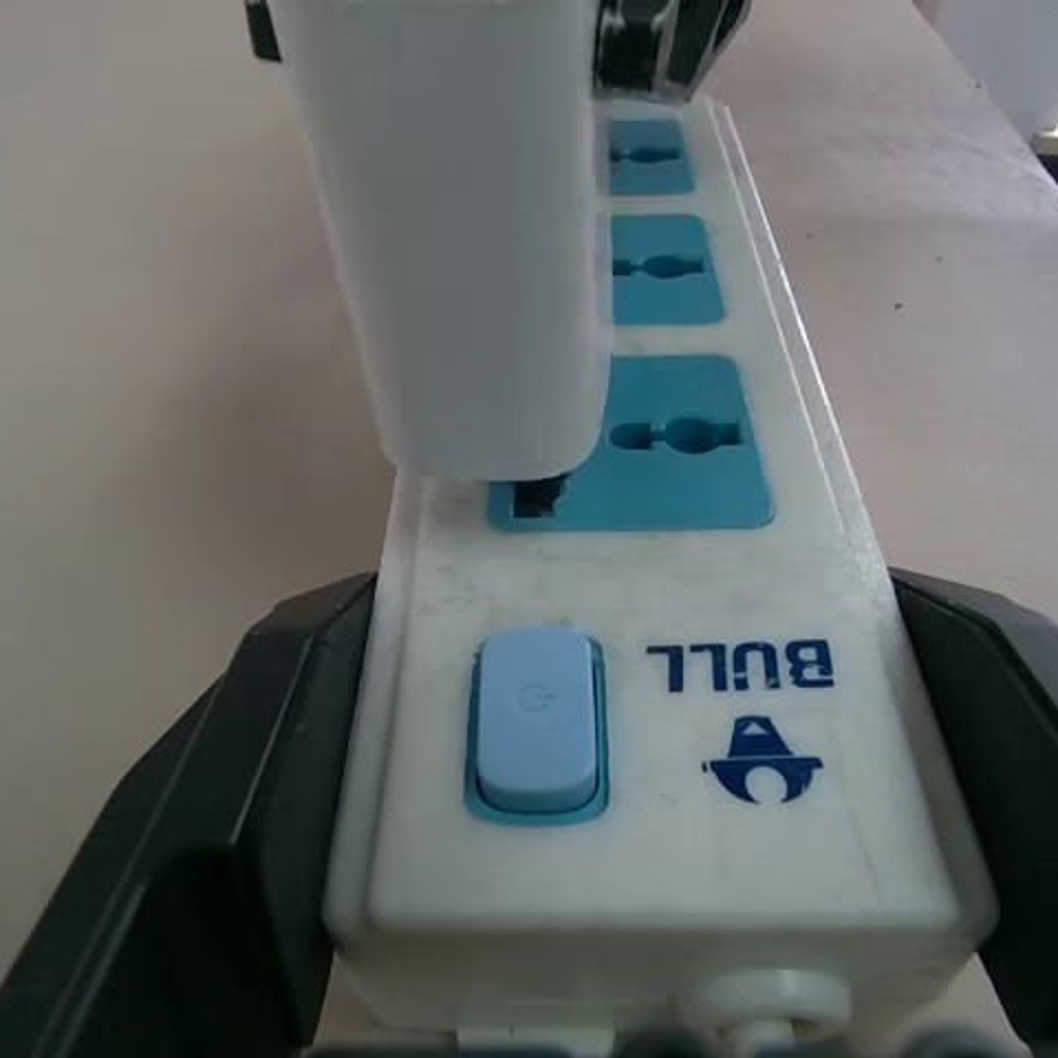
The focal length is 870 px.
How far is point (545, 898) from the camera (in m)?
0.071
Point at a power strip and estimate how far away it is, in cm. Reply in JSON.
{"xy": [774, 871], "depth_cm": 7.2}
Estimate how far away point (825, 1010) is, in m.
0.073
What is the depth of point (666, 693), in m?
0.083
